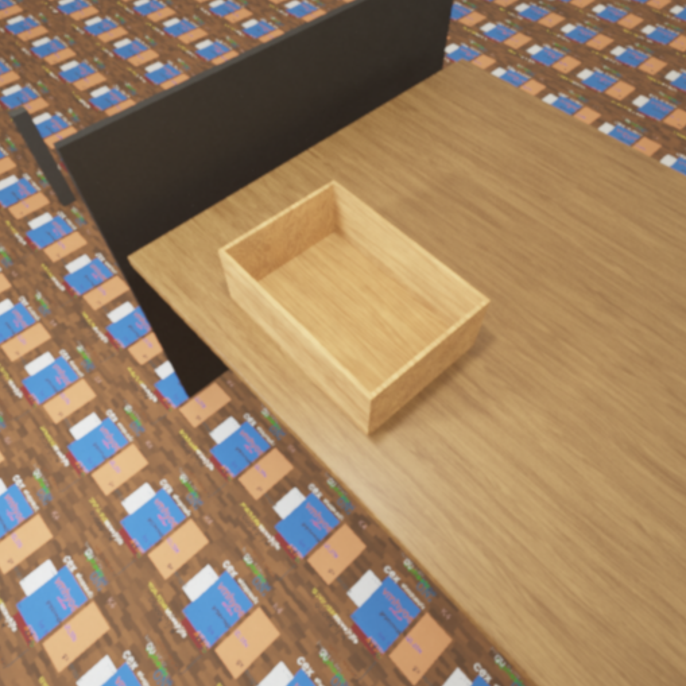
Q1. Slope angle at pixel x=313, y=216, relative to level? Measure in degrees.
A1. About 90 deg

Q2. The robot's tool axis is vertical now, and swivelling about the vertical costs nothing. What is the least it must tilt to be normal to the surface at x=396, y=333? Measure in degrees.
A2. About 0 deg

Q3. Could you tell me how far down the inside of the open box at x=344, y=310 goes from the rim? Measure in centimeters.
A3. About 13.3 centimetres

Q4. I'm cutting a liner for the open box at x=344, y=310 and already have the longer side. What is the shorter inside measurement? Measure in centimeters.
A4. About 26.0 centimetres

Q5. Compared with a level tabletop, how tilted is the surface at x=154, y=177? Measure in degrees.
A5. About 90 deg

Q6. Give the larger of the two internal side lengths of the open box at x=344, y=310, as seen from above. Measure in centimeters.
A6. About 38.1 centimetres

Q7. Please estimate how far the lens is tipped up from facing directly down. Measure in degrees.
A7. About 32 deg

